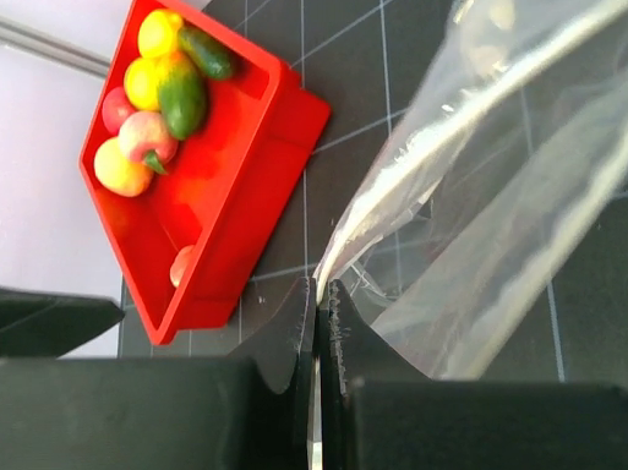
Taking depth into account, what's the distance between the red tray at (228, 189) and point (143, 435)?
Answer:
38.5 centimeters or so.
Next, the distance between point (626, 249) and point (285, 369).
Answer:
Somewhere around 23.9 centimeters.
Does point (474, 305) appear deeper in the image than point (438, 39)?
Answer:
Nope
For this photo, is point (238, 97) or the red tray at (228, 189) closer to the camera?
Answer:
The red tray at (228, 189) is in front.
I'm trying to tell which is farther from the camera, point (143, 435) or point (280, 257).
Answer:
I'd go with point (280, 257).
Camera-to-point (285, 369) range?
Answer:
8.0 centimeters, roughly.
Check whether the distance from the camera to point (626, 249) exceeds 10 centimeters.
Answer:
Yep
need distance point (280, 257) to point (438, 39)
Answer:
23.6 centimeters
